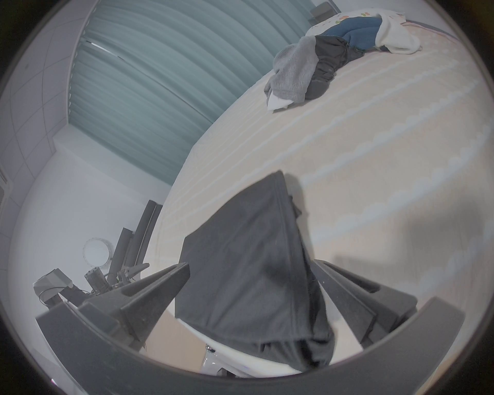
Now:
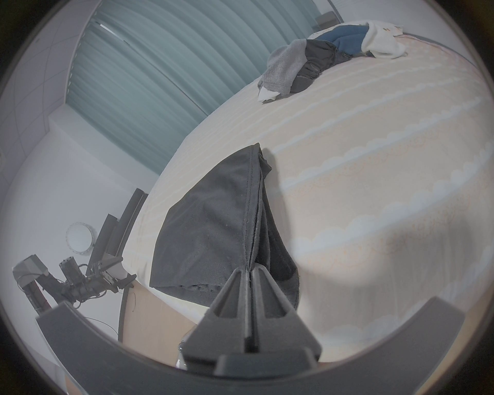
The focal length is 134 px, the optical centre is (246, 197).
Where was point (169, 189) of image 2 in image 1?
[183, 209]
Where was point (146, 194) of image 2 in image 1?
[159, 206]
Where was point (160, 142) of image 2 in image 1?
[168, 153]
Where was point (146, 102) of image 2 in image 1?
[149, 115]
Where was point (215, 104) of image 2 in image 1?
[219, 110]
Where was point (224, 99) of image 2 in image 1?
[227, 104]
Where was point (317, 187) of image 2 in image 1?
[357, 243]
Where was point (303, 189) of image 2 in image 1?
[342, 242]
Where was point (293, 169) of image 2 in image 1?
[328, 213]
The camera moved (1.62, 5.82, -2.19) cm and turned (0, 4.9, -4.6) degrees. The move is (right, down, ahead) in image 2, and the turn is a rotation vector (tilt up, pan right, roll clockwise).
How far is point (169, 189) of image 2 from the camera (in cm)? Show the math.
Same point in image 1: (183, 209)
Lens distortion: too large to triangulate
Depth ≈ 50.6 cm
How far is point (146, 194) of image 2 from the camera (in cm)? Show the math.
Same point in image 1: (159, 206)
Lens distortion: too large to triangulate
Depth ≈ 207.0 cm
